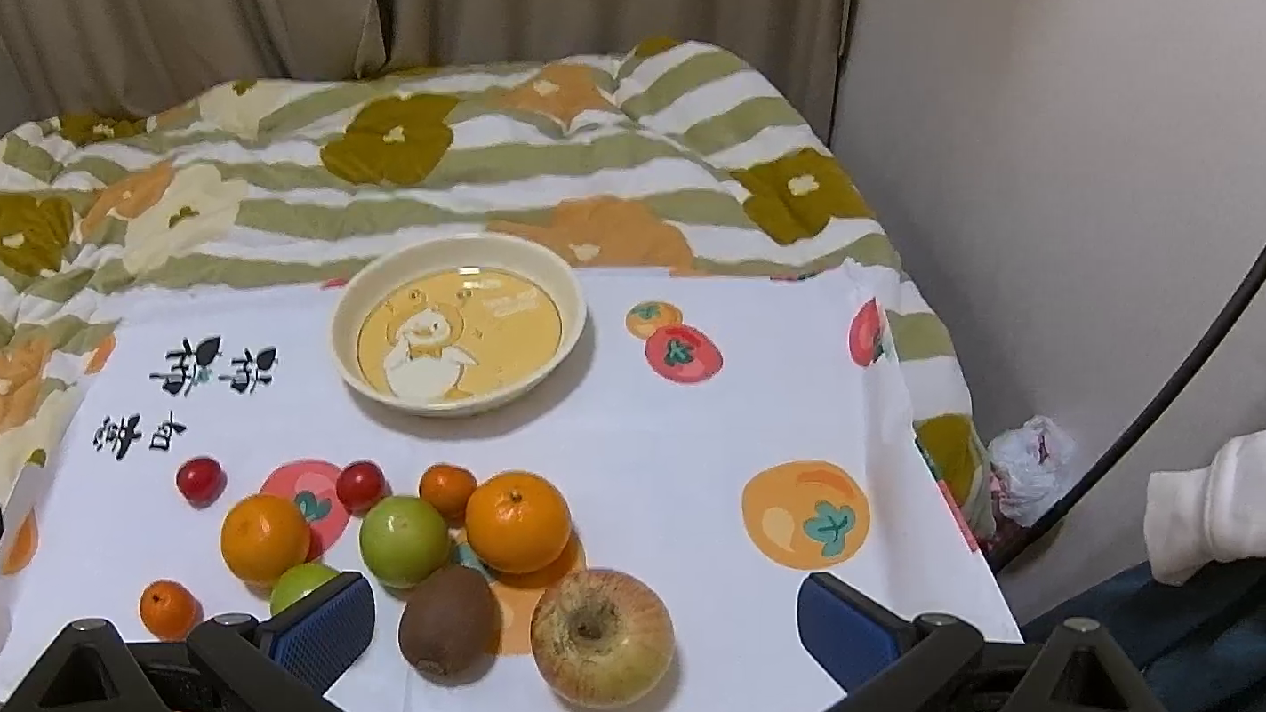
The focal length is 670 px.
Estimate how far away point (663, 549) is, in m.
0.400
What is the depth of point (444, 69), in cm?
128.4
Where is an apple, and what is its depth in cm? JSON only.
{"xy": [602, 636], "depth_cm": 30.9}
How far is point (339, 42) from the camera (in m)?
1.160
